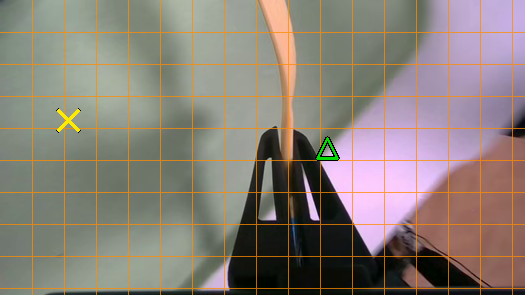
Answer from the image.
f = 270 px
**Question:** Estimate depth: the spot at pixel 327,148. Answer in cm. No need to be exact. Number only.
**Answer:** 20

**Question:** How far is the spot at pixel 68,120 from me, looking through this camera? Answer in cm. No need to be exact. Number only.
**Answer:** 14

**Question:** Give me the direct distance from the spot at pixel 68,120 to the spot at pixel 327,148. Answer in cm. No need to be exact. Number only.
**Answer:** 17

